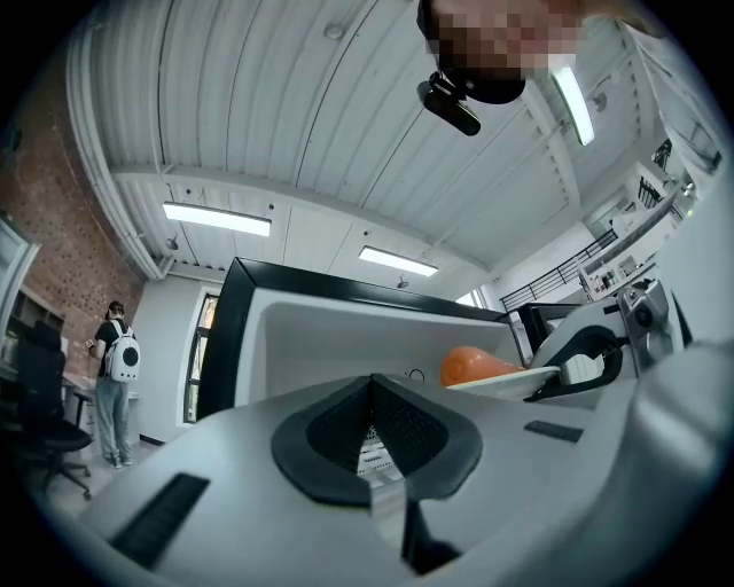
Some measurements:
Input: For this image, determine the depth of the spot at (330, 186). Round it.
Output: approximately 1.5 m
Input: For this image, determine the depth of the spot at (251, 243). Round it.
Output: approximately 2.1 m
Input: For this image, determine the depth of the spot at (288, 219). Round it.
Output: approximately 1.8 m
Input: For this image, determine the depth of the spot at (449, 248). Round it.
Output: approximately 2.4 m
